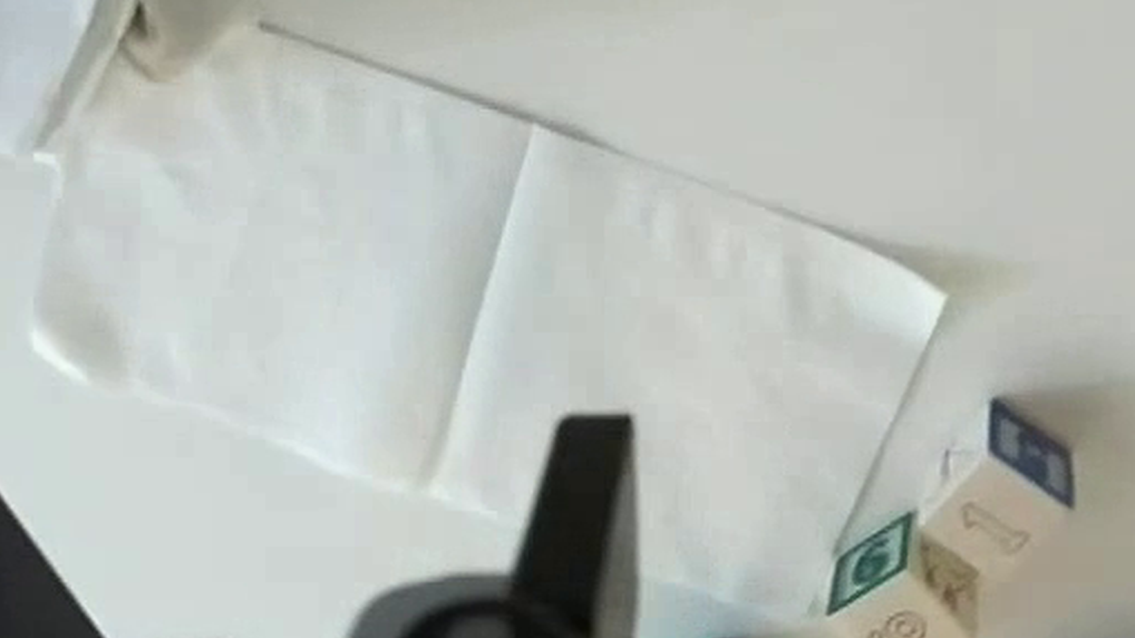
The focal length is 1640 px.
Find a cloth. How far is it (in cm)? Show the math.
Position in the image: (364, 266)
Edges: (62, 163), (877, 455)
Size in pixels = √((877 − 62)² + (455 − 163)²) = 866 px
True size ≈ 24.2 cm
Depth = focal length × true size ÷ size in pixels = 1640 × 24.2 ÷ 866 = 45.8 cm
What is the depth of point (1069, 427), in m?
0.449
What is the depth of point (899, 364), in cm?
44.8
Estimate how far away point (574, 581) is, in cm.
12.8
